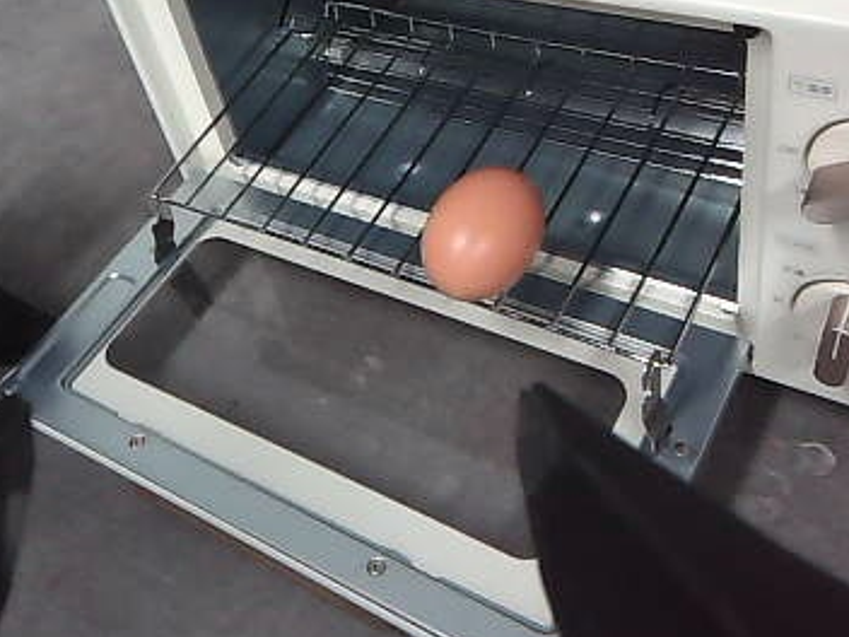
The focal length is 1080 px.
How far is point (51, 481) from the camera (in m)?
0.505
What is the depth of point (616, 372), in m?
0.463
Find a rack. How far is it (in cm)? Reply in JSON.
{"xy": [362, 107], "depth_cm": 61.2}
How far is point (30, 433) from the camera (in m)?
0.124
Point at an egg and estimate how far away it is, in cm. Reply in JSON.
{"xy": [481, 240], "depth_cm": 42.0}
